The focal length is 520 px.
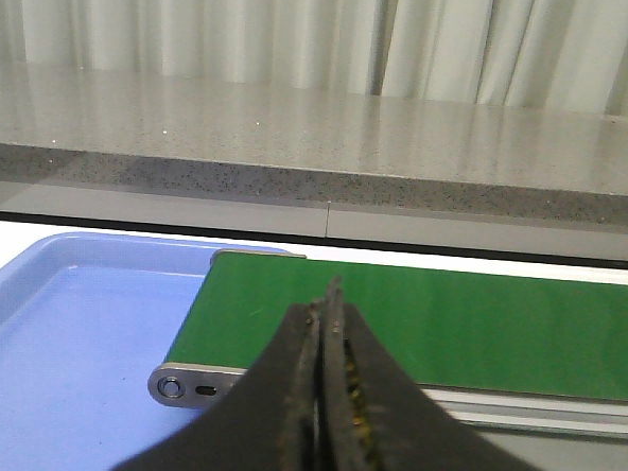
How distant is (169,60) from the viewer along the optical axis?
3.597 feet

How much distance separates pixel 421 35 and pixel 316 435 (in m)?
1.111

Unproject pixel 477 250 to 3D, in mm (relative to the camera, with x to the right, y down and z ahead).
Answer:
(203, 19, 642)

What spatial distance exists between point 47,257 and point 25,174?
155 millimetres

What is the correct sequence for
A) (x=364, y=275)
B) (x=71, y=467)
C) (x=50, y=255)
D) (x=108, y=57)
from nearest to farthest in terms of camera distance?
(x=71, y=467) < (x=364, y=275) < (x=50, y=255) < (x=108, y=57)

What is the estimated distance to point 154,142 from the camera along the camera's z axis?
25.23 inches

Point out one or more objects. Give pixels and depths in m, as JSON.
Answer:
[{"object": "belt", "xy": [460, 327], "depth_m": 0.366}, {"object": "blue tray", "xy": [69, 327], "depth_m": 0.442}]

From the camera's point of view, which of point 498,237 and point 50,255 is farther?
point 498,237

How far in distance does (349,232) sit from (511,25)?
2.335ft

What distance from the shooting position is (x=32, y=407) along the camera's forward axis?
358 millimetres

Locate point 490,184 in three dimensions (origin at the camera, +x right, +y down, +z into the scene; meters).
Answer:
(0.201, -0.059, 0.589)

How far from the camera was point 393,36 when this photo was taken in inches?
42.42

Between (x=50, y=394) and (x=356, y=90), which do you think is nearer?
(x=50, y=394)

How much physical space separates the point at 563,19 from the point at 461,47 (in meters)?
0.211

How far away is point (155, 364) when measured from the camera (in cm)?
40.6

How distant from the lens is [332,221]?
628 millimetres

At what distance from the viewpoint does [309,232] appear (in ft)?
2.097

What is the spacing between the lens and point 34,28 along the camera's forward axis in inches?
42.43
